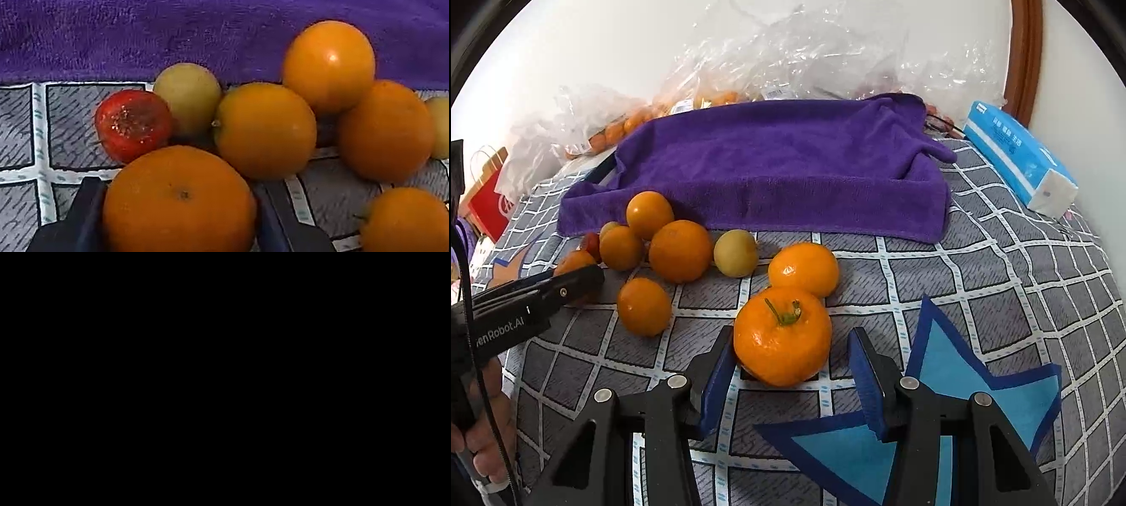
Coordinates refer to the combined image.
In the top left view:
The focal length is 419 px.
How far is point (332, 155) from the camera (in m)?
0.15
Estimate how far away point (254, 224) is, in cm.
10.2
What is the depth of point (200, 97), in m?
0.14
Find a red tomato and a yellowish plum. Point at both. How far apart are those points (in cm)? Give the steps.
Red tomato: pixel (135, 124), depth ~ 12.4 cm
Yellowish plum: pixel (187, 98), depth ~ 13.4 cm
Difference across the image ~ 1.8 cm
Depth difference = 13.4 - 12.4 = 1.0 cm
Distance = sqrt(difference across the image**2 + depth difference**2) = sqrt(1.8**2 + 1.0**2) = 2.1 cm
